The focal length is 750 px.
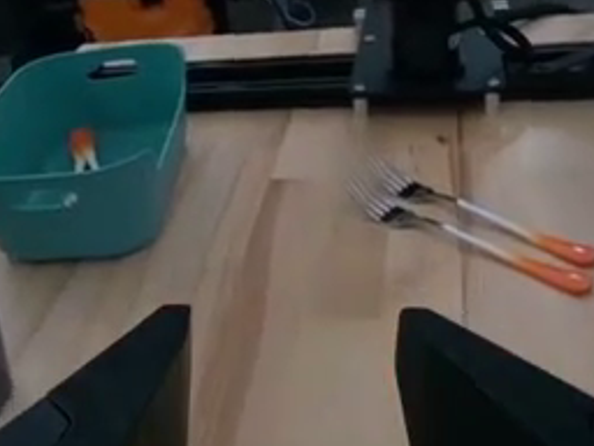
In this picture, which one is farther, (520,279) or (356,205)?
(356,205)

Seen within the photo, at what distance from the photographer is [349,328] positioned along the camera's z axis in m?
0.434

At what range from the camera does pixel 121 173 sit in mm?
472

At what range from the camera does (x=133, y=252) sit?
0.515 m

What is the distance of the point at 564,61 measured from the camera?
2.069ft

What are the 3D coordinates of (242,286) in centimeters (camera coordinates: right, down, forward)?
(-3.5, 4.0, 47.3)

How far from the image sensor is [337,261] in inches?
19.12

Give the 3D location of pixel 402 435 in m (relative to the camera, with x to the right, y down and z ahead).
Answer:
(0.050, 0.103, 0.369)

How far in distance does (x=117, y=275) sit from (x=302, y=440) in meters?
0.189

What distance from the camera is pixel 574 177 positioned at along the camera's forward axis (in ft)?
1.755

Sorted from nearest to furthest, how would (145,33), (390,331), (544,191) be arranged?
(390,331) → (544,191) → (145,33)

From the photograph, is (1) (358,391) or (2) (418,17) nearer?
(1) (358,391)

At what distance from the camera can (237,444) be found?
37.4 cm

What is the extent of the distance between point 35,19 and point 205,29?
2.179ft

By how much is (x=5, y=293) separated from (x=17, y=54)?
8.539 feet

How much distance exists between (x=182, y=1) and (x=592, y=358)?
2455 mm

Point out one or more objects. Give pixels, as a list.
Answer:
- teal bin [31, 163]

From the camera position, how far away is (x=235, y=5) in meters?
3.085
